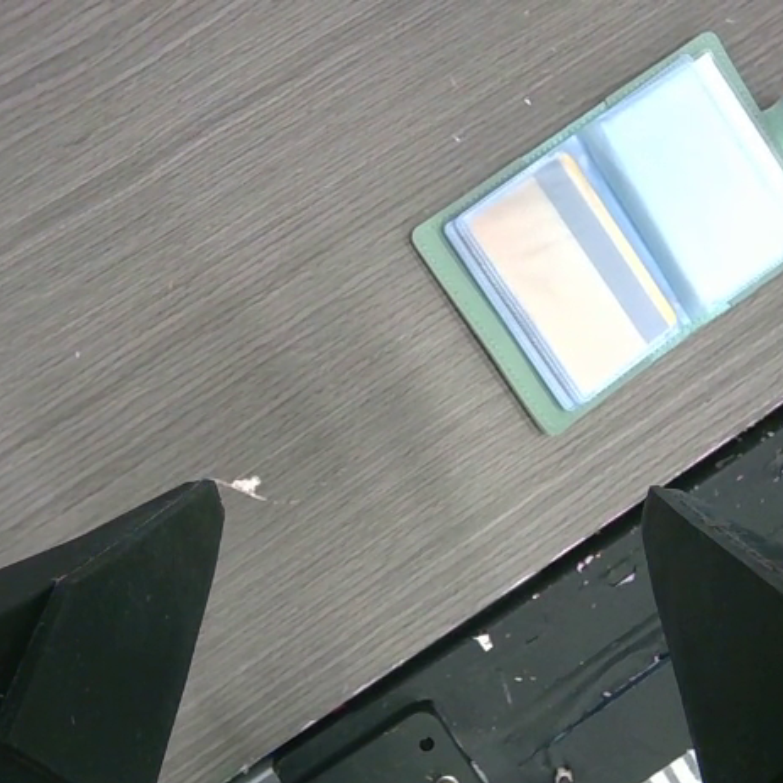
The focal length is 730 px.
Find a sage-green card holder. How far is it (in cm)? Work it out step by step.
Position in the image: (650, 215)
Edges: (586, 113), (722, 311)
Apparent span = √((722 − 586)² + (311 − 113)²) = 240 px
Physical span ≈ 10.1 cm
Depth = focal length × physical span ÷ apparent span = 730 × 10.1 ÷ 240 = 30.7 cm
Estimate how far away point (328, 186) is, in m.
0.294
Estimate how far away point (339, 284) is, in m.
0.297
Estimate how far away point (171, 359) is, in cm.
28.9
